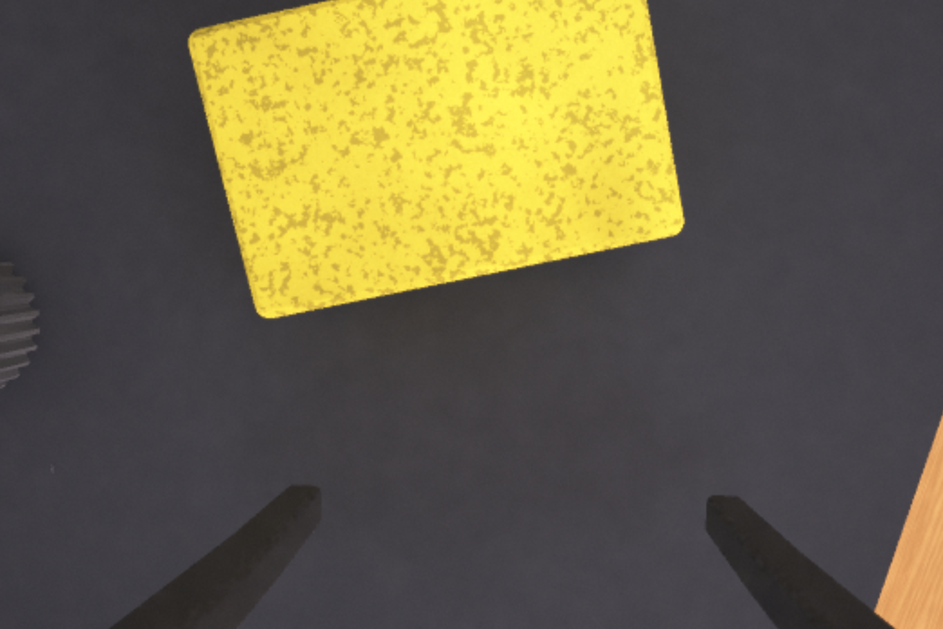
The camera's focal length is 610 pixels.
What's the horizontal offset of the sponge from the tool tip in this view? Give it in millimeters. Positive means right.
-16
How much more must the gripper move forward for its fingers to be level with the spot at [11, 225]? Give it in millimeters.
37
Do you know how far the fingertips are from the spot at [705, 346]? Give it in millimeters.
79
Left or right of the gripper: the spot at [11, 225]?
left
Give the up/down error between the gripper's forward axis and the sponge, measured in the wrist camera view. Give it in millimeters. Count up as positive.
+88
